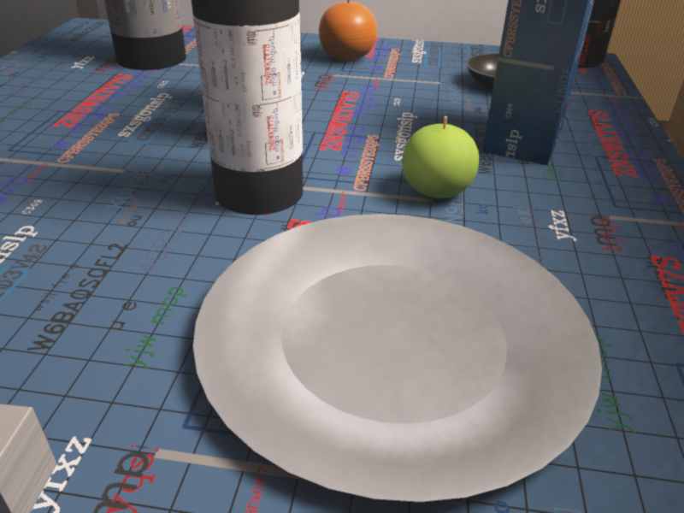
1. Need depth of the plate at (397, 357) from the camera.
367 mm
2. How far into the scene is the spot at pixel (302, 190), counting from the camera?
521 mm
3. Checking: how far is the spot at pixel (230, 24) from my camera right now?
408 mm
